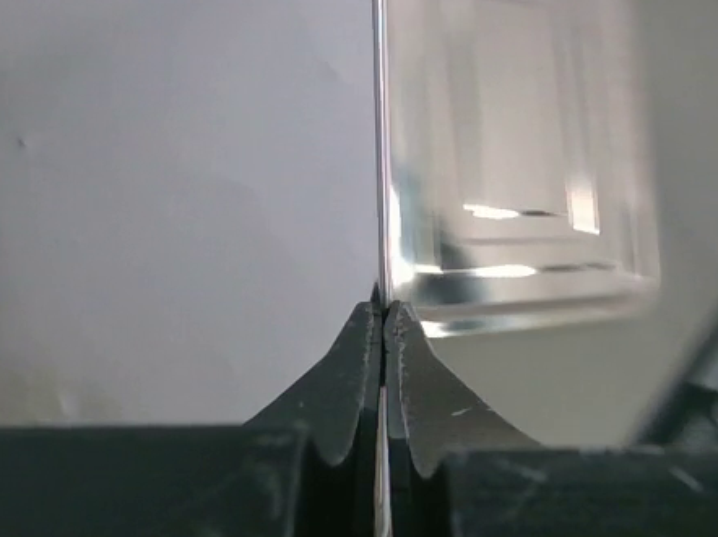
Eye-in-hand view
Along the camera's viewing axis, point column 687, row 315 is 560 mm out.
When point column 340, row 406 and point column 458, row 310 are compared by distance to the camera, the closer is point column 340, row 406.
From point column 340, row 406 to point column 588, row 60 it is 526 mm.
Comparing how far point column 341, row 380 and point column 588, row 60 are from the camera, the farther is point column 588, row 60.
